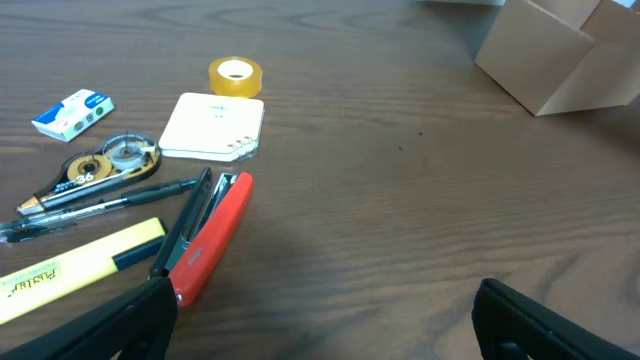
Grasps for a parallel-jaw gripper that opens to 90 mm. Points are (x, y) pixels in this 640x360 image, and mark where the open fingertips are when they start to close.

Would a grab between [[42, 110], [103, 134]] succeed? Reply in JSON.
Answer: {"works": true}

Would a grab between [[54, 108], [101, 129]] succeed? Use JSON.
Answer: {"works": true}

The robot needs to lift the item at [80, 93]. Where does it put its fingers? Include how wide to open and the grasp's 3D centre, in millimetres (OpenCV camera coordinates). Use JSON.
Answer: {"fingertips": [[25, 145], [119, 96]], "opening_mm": 87, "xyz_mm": [-217, -55, 284]}

